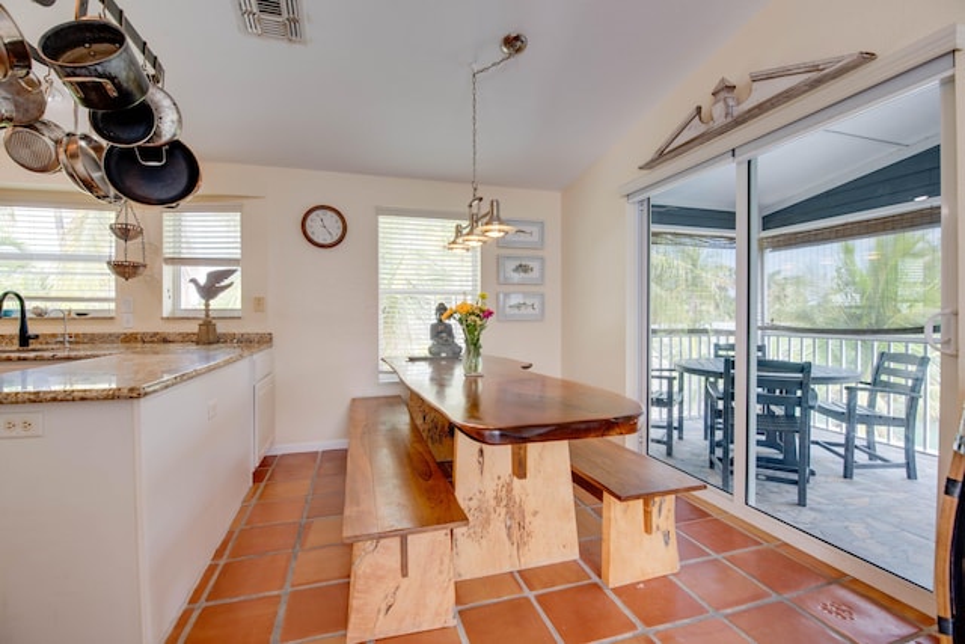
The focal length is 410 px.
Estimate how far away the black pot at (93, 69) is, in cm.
131.5
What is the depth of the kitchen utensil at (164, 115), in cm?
164.6
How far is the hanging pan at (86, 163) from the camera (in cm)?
184.0
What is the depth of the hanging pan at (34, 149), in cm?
177.8
